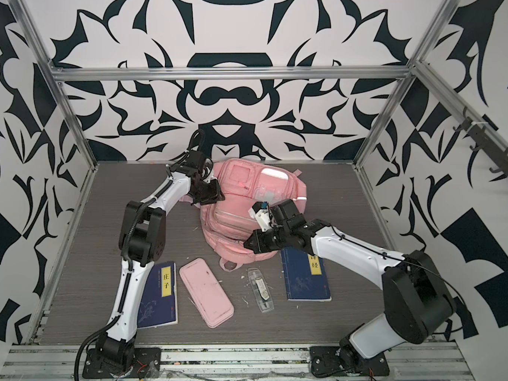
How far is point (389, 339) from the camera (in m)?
0.548
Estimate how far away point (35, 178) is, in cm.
89.3
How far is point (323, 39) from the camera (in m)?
0.891
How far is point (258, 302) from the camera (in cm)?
85.4
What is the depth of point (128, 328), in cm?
65.8
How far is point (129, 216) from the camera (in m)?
0.638
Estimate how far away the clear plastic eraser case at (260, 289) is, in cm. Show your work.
Edge pixels: (253, 267), (268, 311)
True size ≈ 13.8 cm
Apparent size = √((268 − 253)² + (311 − 267)²) = 46 px
Focal length ≈ 280 px
Depth = focal length × true size ÷ apparent size = 280 × 13.8 ÷ 46 = 84.0 cm
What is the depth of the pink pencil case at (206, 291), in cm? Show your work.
Edge pixels: (188, 261), (224, 321)
True size ≈ 20.7 cm
Apparent size = √((224 − 188)² + (321 − 261)²) = 70 px
Depth = focal length × true size ÷ apparent size = 280 × 20.7 ÷ 70 = 82.8 cm
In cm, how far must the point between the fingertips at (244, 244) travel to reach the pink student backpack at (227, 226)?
11.9
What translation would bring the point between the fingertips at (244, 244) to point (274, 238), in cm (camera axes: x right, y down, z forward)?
6.6, -3.8, -11.8
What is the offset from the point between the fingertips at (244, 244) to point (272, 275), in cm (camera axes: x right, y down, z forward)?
9.3, 10.7, 3.6
